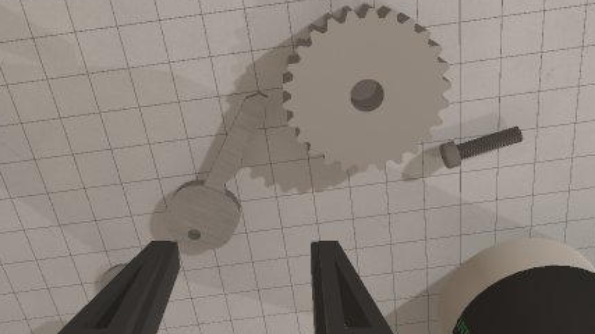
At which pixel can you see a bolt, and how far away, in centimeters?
(478,146), 13.7 centimeters

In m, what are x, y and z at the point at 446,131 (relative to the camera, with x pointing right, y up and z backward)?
(0.045, 0.011, -0.141)

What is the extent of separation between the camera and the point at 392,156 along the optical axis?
5.20 inches

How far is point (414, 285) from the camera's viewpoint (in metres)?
0.165

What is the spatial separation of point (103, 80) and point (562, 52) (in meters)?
0.129

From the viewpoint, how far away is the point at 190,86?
133 mm

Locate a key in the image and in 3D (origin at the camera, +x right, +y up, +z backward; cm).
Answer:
(211, 194), at (-2.6, -0.8, -14.4)

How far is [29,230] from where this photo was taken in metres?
0.152

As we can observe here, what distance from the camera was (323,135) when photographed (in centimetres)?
12.9

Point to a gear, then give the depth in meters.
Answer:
(351,61), 0.121 meters

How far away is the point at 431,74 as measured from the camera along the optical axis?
12.2 centimetres

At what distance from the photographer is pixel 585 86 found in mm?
136

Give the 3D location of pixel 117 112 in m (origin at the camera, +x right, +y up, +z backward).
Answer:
(-0.052, 0.016, -0.136)

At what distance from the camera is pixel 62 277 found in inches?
6.29
